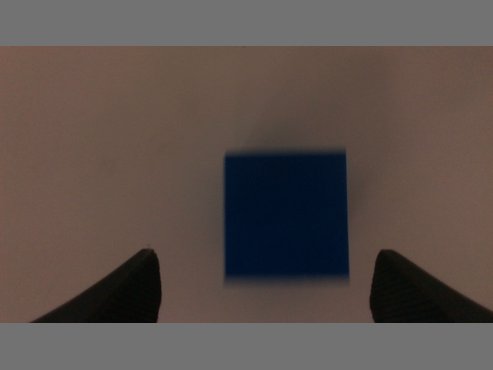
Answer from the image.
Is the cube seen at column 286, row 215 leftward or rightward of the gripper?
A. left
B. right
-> B.
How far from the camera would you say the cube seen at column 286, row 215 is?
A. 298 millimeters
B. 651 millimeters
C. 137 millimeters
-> C.
